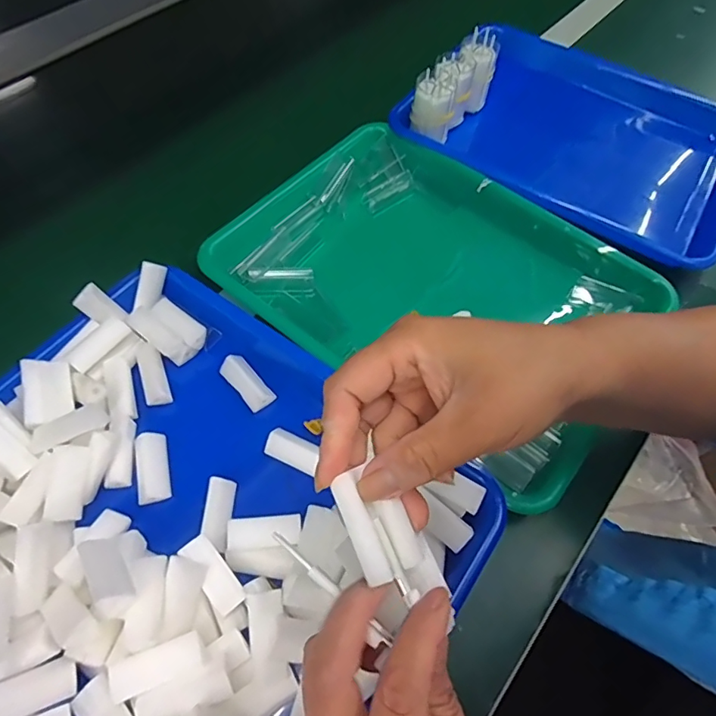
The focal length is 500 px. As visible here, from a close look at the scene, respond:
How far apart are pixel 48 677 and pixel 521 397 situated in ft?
0.906

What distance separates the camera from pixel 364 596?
0.196 m

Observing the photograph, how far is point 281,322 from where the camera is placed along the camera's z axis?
1.265 feet

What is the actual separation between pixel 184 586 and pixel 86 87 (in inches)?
80.91

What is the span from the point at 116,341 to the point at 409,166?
314 mm

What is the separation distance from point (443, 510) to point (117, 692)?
200 millimetres

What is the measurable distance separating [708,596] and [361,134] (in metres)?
0.441

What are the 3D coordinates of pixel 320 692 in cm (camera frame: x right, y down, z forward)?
(-1.3, 11.7, 17.5)

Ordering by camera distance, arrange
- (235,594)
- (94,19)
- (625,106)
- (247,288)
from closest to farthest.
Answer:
(235,594) < (247,288) < (625,106) < (94,19)

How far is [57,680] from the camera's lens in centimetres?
26.0

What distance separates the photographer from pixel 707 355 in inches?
9.60

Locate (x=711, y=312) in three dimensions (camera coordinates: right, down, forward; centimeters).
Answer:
(18.8, -2.4, 26.7)

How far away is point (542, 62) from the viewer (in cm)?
59.8

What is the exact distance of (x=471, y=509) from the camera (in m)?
0.315

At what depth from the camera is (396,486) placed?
200 mm

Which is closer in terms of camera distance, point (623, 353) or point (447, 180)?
point (623, 353)

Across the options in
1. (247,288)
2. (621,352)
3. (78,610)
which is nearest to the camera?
(621,352)

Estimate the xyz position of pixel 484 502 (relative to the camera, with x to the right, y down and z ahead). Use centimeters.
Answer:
(8.0, 9.2, 31.7)

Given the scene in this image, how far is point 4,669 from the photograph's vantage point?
0.803 feet

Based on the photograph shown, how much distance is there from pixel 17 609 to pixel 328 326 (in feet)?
0.851

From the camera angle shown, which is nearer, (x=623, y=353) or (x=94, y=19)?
(x=623, y=353)

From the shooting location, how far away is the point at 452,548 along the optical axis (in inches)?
12.14

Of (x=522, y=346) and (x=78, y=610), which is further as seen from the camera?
(x=78, y=610)
